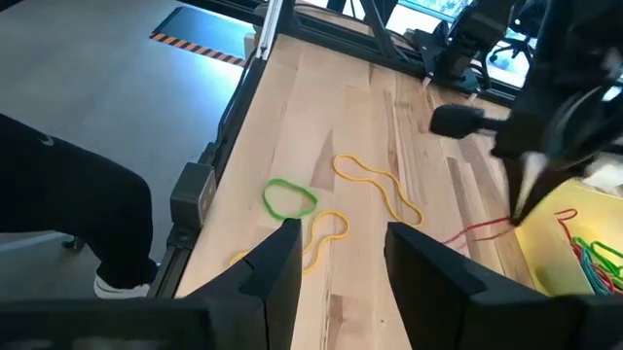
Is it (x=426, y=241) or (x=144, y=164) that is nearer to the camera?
(x=426, y=241)

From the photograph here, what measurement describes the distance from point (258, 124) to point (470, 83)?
0.466 meters

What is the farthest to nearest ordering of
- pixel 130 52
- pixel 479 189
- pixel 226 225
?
pixel 130 52 → pixel 479 189 → pixel 226 225

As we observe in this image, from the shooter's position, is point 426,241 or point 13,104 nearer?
point 426,241

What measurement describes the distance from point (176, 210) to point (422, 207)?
0.988ft

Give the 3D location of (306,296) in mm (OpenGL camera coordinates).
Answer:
(-10, -114, -301)

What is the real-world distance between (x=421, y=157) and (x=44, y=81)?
67.85 inches

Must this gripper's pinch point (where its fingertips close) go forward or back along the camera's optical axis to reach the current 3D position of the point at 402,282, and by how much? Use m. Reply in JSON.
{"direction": "back", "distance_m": 0.021}

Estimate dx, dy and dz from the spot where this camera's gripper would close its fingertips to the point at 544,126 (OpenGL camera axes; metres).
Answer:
(0.174, 0.059, -0.144)

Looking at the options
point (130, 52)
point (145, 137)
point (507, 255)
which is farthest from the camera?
point (130, 52)

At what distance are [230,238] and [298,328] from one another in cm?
10.8

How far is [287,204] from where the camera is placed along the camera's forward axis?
36.2cm

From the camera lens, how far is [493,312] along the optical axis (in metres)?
0.051

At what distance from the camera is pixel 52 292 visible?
3.051ft

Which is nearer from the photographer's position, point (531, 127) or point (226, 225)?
point (531, 127)

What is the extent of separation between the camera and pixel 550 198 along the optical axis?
45.1 cm

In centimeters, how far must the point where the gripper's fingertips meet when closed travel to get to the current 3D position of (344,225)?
26.1

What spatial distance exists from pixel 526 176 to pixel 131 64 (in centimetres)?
188.7

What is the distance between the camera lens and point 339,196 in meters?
0.391

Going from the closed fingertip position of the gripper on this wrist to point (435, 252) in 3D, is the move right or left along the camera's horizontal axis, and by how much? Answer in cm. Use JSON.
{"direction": "right", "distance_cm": 1.9}

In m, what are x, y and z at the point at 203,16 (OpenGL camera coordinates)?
(-0.771, 1.101, -2.150)

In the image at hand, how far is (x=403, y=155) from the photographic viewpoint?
0.478 metres

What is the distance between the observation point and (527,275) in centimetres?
39.5

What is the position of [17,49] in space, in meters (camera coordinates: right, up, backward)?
(-1.430, 0.608, -1.496)

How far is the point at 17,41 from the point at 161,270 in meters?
1.965

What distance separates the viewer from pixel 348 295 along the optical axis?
12.37 inches

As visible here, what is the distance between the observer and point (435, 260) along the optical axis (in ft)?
0.242
